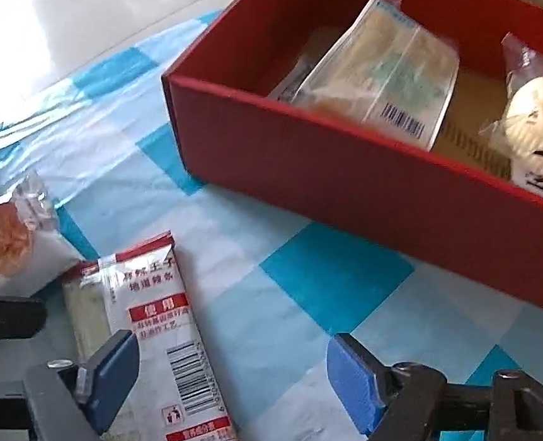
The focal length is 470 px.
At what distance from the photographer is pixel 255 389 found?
19.2cm

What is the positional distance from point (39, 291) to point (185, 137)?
0.354 ft

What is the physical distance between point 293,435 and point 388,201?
0.353ft

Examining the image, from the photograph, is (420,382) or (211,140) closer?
(420,382)

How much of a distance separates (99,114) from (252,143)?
0.435ft

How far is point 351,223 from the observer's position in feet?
0.743

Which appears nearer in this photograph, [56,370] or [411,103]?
[56,370]

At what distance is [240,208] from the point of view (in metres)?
0.243

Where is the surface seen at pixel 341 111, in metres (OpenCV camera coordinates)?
(0.033, -0.051, 0.216)

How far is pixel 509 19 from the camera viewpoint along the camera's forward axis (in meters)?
0.270

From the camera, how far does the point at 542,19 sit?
258 mm

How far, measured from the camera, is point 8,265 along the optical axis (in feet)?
0.641

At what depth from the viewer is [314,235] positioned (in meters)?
0.234

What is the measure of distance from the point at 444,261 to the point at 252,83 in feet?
0.490

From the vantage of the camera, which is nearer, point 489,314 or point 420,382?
point 420,382

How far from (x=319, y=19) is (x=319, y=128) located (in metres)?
0.187

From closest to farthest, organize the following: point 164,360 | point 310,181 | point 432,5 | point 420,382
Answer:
point 420,382
point 164,360
point 310,181
point 432,5

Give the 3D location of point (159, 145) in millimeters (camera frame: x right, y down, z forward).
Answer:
(-65, -45, 269)

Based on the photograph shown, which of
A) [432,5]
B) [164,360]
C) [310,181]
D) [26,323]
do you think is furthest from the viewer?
[432,5]

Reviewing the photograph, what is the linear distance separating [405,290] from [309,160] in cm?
7.7

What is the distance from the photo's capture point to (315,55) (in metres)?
0.310

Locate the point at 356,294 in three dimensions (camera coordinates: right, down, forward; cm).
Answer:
(4.0, 3.4, 21.6)

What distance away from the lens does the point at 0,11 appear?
92.1 cm
